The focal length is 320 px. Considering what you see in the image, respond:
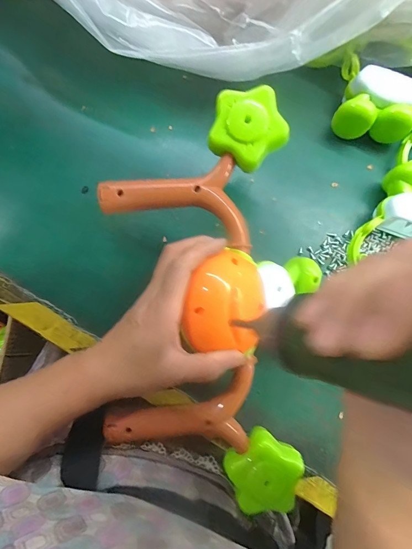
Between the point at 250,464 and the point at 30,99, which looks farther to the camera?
the point at 30,99

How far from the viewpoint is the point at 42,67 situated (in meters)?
0.398

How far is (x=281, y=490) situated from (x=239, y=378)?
0.105m

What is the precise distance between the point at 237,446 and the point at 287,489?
0.188 feet

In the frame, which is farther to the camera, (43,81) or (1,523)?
(43,81)

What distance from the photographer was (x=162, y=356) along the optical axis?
0.243 metres

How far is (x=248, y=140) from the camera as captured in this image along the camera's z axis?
0.268m

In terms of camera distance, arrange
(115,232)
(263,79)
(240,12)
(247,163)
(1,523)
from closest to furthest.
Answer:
(1,523) → (247,163) → (240,12) → (263,79) → (115,232)

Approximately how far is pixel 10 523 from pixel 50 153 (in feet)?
1.272

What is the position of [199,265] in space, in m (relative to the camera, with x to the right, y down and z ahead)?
(-0.005, -0.007, 0.250)

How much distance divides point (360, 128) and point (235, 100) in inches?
6.53

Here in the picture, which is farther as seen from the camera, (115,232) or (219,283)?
(115,232)

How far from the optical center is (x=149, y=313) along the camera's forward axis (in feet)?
0.804

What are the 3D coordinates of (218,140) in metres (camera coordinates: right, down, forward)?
(0.011, -0.115, 0.274)

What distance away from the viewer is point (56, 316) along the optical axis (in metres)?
0.335

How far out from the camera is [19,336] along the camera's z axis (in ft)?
1.963

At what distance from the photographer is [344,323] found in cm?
11.2

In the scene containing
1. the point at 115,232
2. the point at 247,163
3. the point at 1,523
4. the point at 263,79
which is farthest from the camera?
the point at 115,232

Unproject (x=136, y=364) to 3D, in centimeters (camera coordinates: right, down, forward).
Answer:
(-5.3, 6.9, 24.3)

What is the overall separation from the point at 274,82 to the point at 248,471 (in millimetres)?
421

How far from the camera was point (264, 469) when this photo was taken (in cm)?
27.9

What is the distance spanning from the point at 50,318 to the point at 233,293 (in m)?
0.207

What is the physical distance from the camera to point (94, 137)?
16.39 inches
